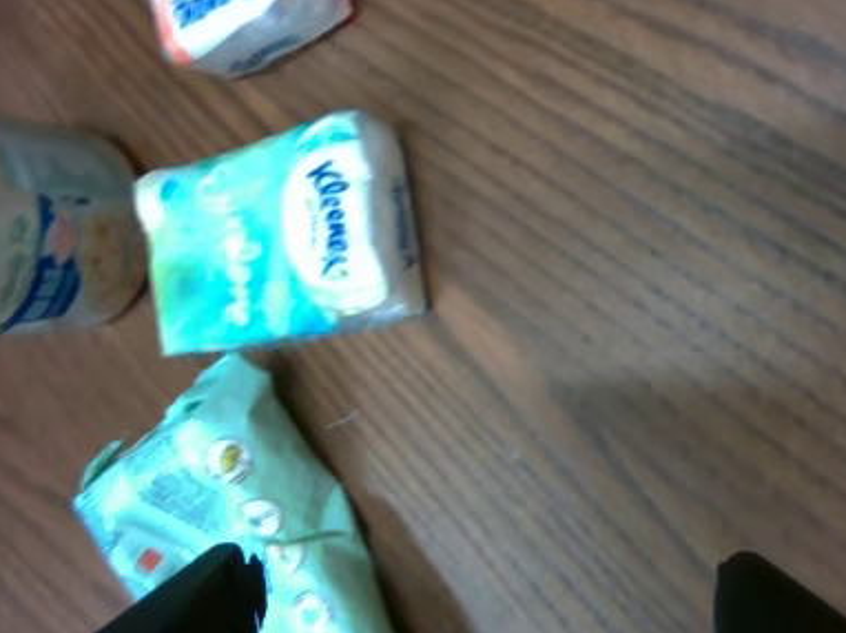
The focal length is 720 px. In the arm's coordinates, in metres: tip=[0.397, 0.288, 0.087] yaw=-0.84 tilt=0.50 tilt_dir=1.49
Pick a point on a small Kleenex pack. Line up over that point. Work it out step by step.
Small Kleenex pack: at (280, 222)
Where the gripper would land: (634, 436)
Gap right in the picture ≈ -0.086 m
Gap up in the picture ≈ 0.053 m
Picture right, in the arm's axes = (cos(yaw), sin(yaw)) = (cos(-0.84), sin(-0.84)) = (0.667, -0.745)
Picture up, in the arm's axes = (-sin(yaw), cos(yaw)) = (0.745, 0.667)
Move = gap right × picture right + gap up × picture up = -0.086 × (0.667, -0.745) + 0.053 × (0.745, 0.667) = (-0.018, 0.099) m
New position = tip + move = (0.397, 0.288) + (-0.018, 0.099) = (0.379, 0.387) m
Length of the move = √((-0.018)² + 0.099²) = 0.101 m
Lined up before moving (within 0.02 m)? 0.101 ≥ 0.02, so no
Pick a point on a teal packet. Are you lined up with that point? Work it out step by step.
Teal packet: at (222, 481)
Where the gripper would land: (634, 436)
Gap right in the picture ≈ -0.105 m
Gap up in the picture ≈ -0.015 m
Picture right, in the arm's axes = (cos(yaw), sin(yaw)) = (cos(-0.84), sin(-0.84)) = (0.667, -0.745)
Picture up, in the arm's axes = (-sin(yaw), cos(yaw)) = (0.745, 0.667)
Move = gap right × picture right + gap up × picture up = -0.105 × (0.667, -0.745) + (-0.015) × (0.745, 0.667) = (-0.081, 0.068) m
New position = tip + move = (0.397, 0.288) + (-0.081, 0.068) = (0.316, 0.356) m
Length of the move = √((-0.081)² + 0.068²) = 0.106 m
Lined up (within 0.02 m)? 0.106 ≥ 0.02, so no
